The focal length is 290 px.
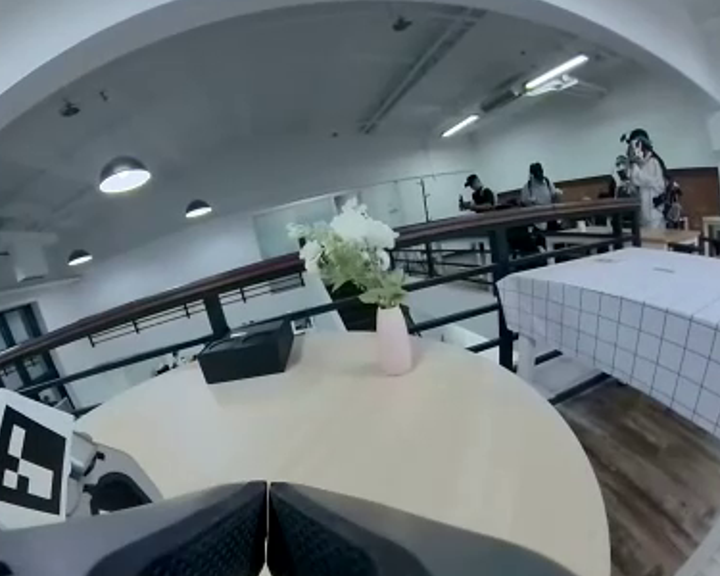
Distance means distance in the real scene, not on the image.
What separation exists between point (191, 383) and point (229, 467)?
0.38 m

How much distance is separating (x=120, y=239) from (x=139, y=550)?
6.03 m

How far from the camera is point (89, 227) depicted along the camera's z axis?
155.88 inches

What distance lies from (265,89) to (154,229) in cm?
305.7

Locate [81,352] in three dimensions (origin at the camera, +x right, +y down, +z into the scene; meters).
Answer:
(-5.487, 1.090, 3.964)

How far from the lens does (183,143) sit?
381.4 centimetres

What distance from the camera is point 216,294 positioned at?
3.174 feet

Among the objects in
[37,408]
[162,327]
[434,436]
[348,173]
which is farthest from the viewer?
[348,173]

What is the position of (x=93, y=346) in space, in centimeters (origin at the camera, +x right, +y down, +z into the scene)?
(-517.1, 97.0, 404.6)

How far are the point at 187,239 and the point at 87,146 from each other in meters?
2.31

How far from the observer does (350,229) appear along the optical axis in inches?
18.36

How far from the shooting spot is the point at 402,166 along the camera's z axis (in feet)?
19.03

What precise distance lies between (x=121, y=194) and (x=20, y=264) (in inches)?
87.30

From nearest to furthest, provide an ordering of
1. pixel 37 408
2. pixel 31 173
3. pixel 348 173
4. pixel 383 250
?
pixel 37 408 < pixel 383 250 < pixel 31 173 < pixel 348 173

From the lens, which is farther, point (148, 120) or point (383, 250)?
point (148, 120)

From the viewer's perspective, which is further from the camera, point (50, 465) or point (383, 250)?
point (383, 250)

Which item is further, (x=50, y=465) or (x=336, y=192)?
(x=336, y=192)

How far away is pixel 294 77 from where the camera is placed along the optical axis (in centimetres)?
348.7

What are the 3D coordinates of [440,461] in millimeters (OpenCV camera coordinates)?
(102, 192, 303)

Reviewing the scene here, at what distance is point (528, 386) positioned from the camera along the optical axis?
425 millimetres

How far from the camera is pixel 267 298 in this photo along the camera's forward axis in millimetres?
5112

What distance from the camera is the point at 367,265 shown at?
513 mm

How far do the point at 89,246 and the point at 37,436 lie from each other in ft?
20.42
